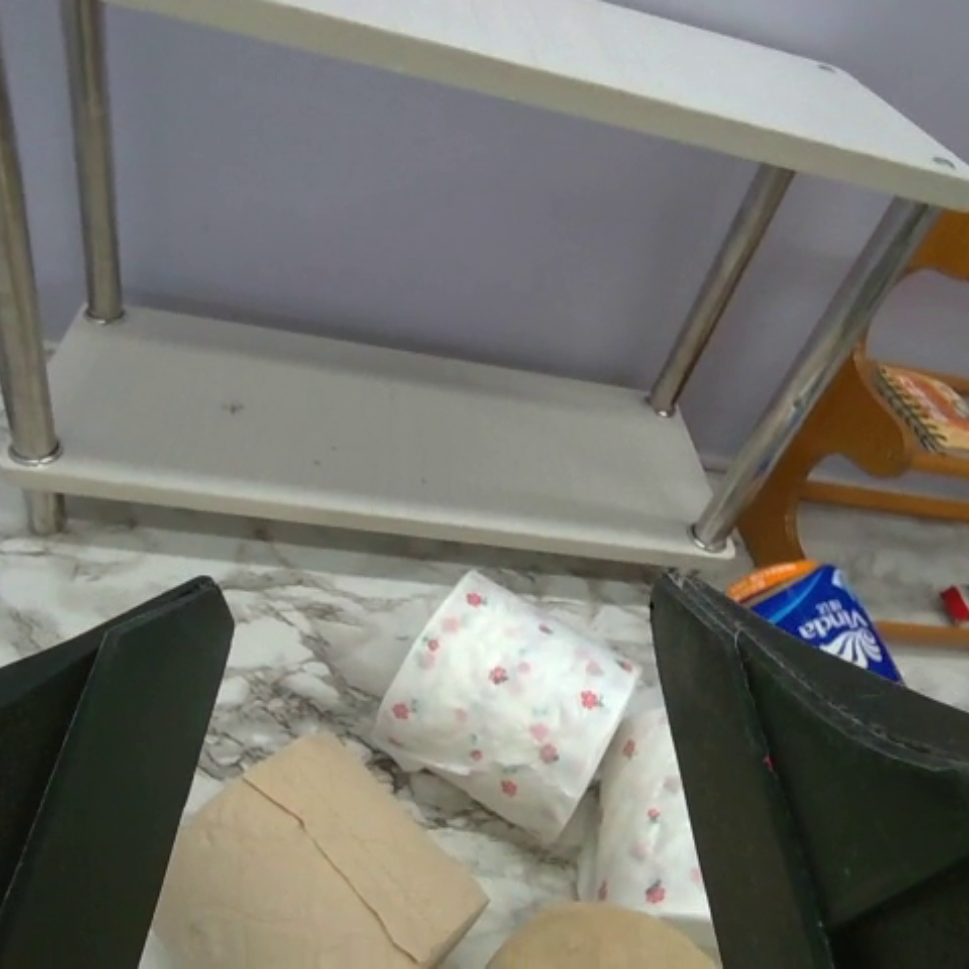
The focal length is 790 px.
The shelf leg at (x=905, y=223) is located 385 millimeters from the end effector's fingertips.
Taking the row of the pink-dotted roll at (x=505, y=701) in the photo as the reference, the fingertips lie above it.
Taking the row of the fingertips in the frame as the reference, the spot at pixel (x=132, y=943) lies below it.
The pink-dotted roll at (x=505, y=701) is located 275 millimeters from the end effector's fingertips.
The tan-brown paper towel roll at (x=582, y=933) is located 238 millimeters from the end effector's fingertips.
